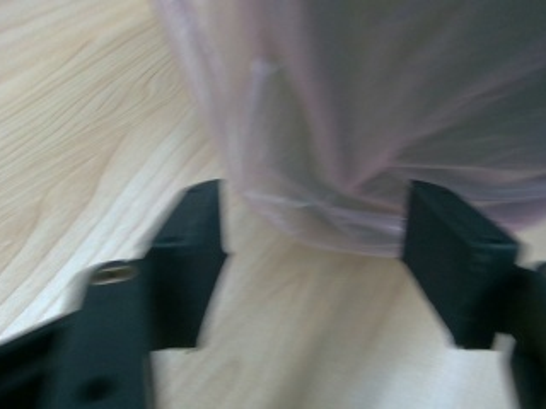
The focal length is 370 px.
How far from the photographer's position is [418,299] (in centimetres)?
16.9

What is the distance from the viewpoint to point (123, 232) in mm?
185

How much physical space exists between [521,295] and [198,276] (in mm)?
65

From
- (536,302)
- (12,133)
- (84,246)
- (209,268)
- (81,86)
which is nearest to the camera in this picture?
(536,302)

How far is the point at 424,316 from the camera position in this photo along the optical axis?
0.165 m

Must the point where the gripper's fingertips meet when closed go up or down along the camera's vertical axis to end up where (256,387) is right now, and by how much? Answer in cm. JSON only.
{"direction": "down", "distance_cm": 6.5}

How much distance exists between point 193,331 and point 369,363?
0.099 m

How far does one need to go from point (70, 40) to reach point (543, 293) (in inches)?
12.67

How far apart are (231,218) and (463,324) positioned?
0.430ft

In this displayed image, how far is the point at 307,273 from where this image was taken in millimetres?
175

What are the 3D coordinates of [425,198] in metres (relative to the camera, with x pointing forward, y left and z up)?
(0.091, -0.038, 0.001)

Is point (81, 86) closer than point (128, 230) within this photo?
No

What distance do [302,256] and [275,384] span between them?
0.192 ft

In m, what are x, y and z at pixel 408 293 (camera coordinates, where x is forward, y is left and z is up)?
(0.171, -0.064, -0.042)

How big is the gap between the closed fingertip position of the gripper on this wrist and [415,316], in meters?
0.084

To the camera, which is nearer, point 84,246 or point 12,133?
point 84,246

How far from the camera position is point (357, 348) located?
156 mm

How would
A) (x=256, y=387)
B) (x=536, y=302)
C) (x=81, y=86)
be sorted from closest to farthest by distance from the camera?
1. (x=536, y=302)
2. (x=256, y=387)
3. (x=81, y=86)

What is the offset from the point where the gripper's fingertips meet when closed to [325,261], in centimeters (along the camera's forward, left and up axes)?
(6.6, -1.1, -2.0)

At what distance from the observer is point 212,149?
0.218 metres

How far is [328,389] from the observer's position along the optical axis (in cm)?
14.7

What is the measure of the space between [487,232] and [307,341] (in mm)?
102

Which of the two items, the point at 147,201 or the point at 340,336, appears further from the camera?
the point at 147,201

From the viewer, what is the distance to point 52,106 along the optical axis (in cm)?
23.5

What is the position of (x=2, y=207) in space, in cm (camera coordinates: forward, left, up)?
(19.1, 13.7, -0.1)

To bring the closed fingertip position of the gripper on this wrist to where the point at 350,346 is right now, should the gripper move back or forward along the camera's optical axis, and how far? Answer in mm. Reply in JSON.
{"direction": "forward", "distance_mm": 44}

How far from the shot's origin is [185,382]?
0.483ft
